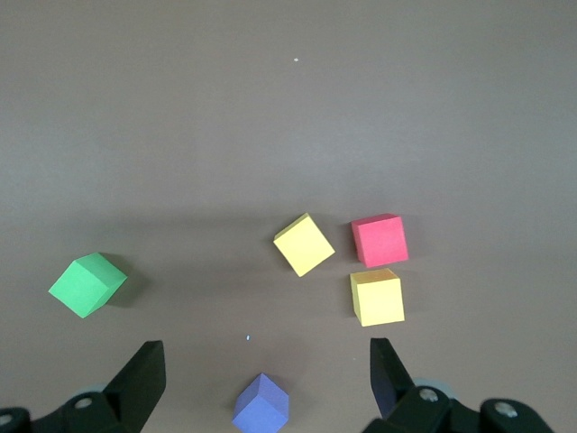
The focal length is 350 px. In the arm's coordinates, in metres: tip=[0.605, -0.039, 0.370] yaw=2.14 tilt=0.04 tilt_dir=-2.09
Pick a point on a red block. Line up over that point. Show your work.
Red block: pixel (380, 234)
Going straight down, the gripper lands at: (284, 242)
Gap right in the image ≈ 0.130 m
Gap up in the image ≈ 0.010 m
Image right, in the arm's axes = (cos(yaw), sin(yaw)) = (cos(2.14), sin(2.14)) = (-0.539, 0.842)
Image up, in the arm's axes = (-sin(yaw), cos(yaw)) = (-0.842, -0.539)
Move = gap right * image right + gap up * image up = 0.130 * (-0.539, 0.842) + 0.010 * (-0.842, -0.539) = (-0.078, 0.104) m
Target = tip + move = (0.605, -0.039) + (-0.078, 0.104) = (0.527, 0.065) m
Distance to move = sqrt((-0.078)^2 + 0.104^2) = 0.130 m
Lined up before moving (within 0.02 m)? 0.130 >= 0.02, so no
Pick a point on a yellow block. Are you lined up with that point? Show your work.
Yellow block: pixel (301, 243)
Going straight down, the gripper lands at: (284, 242)
Gap right in the image ≈ 0.022 m
Gap up in the image ≈ 0.000 m
Image right, in the arm's axes = (cos(yaw), sin(yaw)) = (cos(2.14), sin(2.14)) = (-0.539, 0.842)
Image up, in the arm's axes = (-sin(yaw), cos(yaw)) = (-0.842, -0.539)
Move = gap right * image right + gap up * image up = 0.022 * (-0.539, 0.842) + 0.000 * (-0.842, -0.539) = (-0.012, 0.019) m
Target = tip + move = (0.605, -0.039) + (-0.012, 0.019) = (0.593, -0.020) m
Distance to move = sqrt((-0.012)^2 + 0.019^2) = 0.022 m
Lined up (within 0.02 m)? 0.022 >= 0.02, so no
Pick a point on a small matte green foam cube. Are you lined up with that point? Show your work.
Small matte green foam cube: pixel (91, 280)
Going straight down, the gripper lands at: (284, 242)
Gap right in the image ≈ -0.269 m
Gap up in the image ≈ -0.049 m
Image right, in the arm's axes = (cos(yaw), sin(yaw)) = (cos(2.14), sin(2.14)) = (-0.539, 0.842)
Image up, in the arm's axes = (-sin(yaw), cos(yaw)) = (-0.842, -0.539)
Move = gap right * image right + gap up * image up = -0.269 * (-0.539, 0.842) + (-0.049) * (-0.842, -0.539) = (0.186, -0.200) m
Target = tip + move = (0.605, -0.039) + (0.186, -0.200) = (0.791, -0.239) m
Distance to move = sqrt(0.186^2 + (-0.200)^2) = 0.273 m
Lined up (within 0.02 m)? 0.273 >= 0.02, so no
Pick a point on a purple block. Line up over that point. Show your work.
Purple block: pixel (261, 409)
Going straight down, the gripper lands at: (284, 242)
Gap right in the image ≈ -0.037 m
Gap up in the image ≈ -0.243 m
Image right, in the arm's axes = (cos(yaw), sin(yaw)) = (cos(2.14), sin(2.14)) = (-0.539, 0.842)
Image up, in the arm's axes = (-sin(yaw), cos(yaw)) = (-0.842, -0.539)
Move = gap right * image right + gap up * image up = -0.037 * (-0.539, 0.842) + (-0.243) * (-0.842, -0.539) = (0.225, 0.100) m
Target = tip + move = (0.605, -0.039) + (0.225, 0.100) = (0.830, 0.061) m
Distance to move = sqrt(0.225^2 + 0.100^2) = 0.246 m
Lined up before moving (within 0.02 m)? 0.246 >= 0.02, so no
